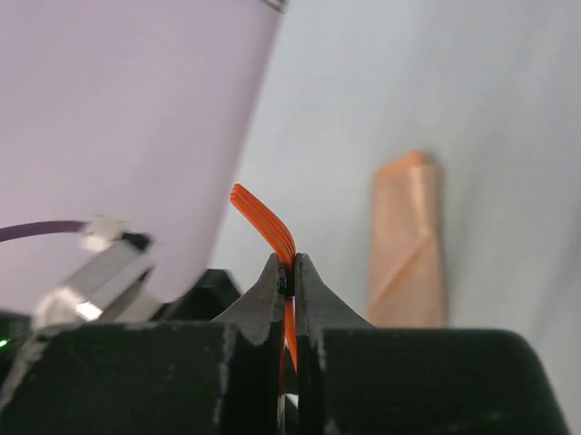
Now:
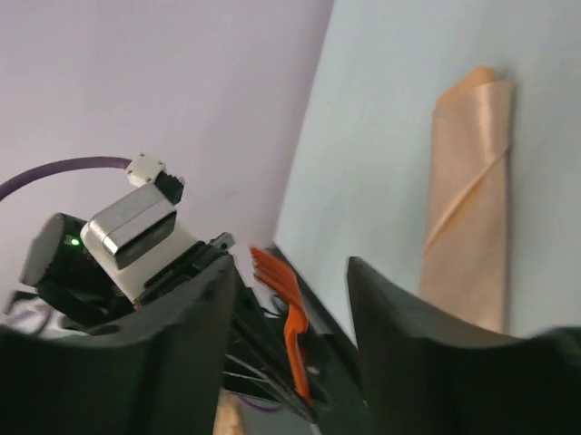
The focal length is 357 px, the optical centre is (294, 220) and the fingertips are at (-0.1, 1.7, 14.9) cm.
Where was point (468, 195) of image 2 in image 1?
[407, 262]
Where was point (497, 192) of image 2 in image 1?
[432, 262]
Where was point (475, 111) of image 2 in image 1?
[409, 187]
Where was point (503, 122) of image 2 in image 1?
[433, 200]
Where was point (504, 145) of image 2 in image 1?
[435, 220]
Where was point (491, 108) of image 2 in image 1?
[423, 187]
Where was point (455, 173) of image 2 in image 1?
[394, 240]
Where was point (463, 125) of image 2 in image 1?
[400, 199]
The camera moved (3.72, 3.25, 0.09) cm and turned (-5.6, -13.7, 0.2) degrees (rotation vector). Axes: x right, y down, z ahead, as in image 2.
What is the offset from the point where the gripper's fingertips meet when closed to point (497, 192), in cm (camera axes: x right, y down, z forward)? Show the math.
Match in image 1: (432, 262)
Lens distortion: small
With the camera's turn undone = (432, 262) rotated by (5.6, 13.7, -0.2) degrees = (541, 229)
Disparity in x = 541 - 497 = 44 px
Pixels from centre = 541 - 294 = 247 px
Depth = (focal length * move right - pixels from centre * move ahead) / disparity = (357 * 3.72 - 247 * 0.09) / 44 = (1328.04 - 22.23) / 44 = 1305.81 / 44 = 29.7 cm
Right of the camera ~ 17.1 cm
Down from the camera ~ -2.3 cm
Offset = (right, down, depth) - fingertips = (17.1, -2.3, 29.7) - (-0.1, 1.7, 14.9) = (17.2, -4.0, 14.8) cm
Between the fingers? no
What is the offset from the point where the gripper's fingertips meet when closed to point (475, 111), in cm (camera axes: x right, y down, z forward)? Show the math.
Match in image 1: (409, 187)
Lens distortion: small
With the camera's turn undone = (409, 187) rotated by (5.6, 13.7, -0.2) degrees = (516, 145)
Disparity in x = 516 - 475 = 41 px
Pixels from centre = 516 - 294 = 222 px
Depth = (focal length * move right - pixels from centre * move ahead) / disparity = (357 * 3.72 - 222 * 0.09) / 41 = (1328.04 - 19.98) / 41 = 1308.06 / 41 = 31.9 cm
Right of the camera ~ 16.3 cm
Down from the camera ~ -9.9 cm
Offset = (right, down, depth) - fingertips = (16.3, -9.9, 31.9) - (-0.1, 1.7, 14.9) = (16.4, -11.6, 17.0) cm
Between the fingers? no
